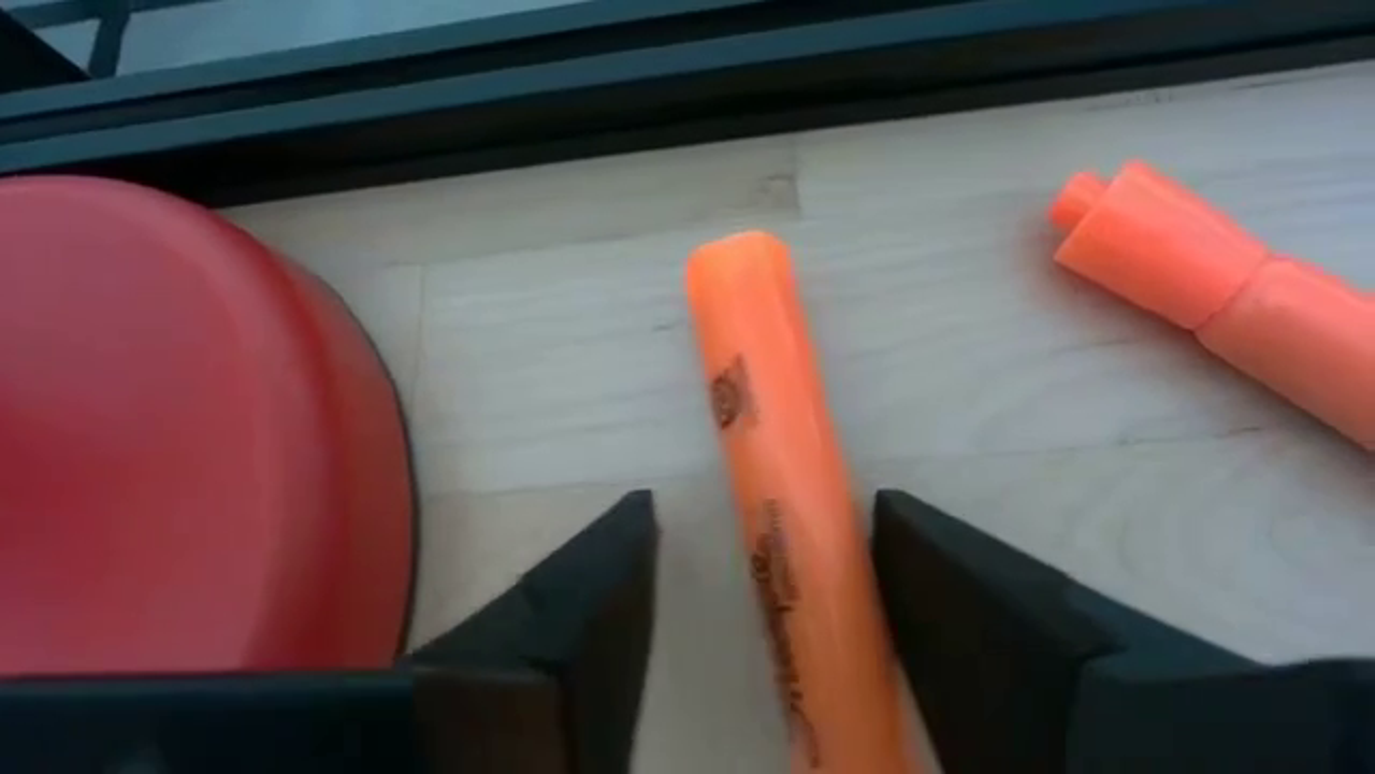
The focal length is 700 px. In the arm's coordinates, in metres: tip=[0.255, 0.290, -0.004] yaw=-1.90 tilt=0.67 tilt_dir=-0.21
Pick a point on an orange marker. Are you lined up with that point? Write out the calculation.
Orange marker: pixel (778, 519)
Spot straight below the gripper: (757, 516)
Offset right in the image ~ 0.003 m
Offset up in the image ~ -0.002 m
Image right, in the arm's axes = (cos(yaw), sin(yaw)) = (cos(-1.90), sin(-1.90)) = (-0.323, -0.946)
Image up, in the arm's axes = (-sin(yaw), cos(yaw)) = (0.946, -0.323)
Move = offset right * image right + offset up * image up = 0.003 * (-0.323, -0.946) + (-0.002) * (0.946, -0.323) = (-0.003, -0.002) m
Target = tip + move = (0.255, 0.290) + (-0.003, -0.002) = (0.252, 0.288) m
Distance to move = sqrt((-0.003)**2 + (-0.002)**2) = 0.004 m
Lined up (within 0.02 m)? 0.004 < 0.02, so yes
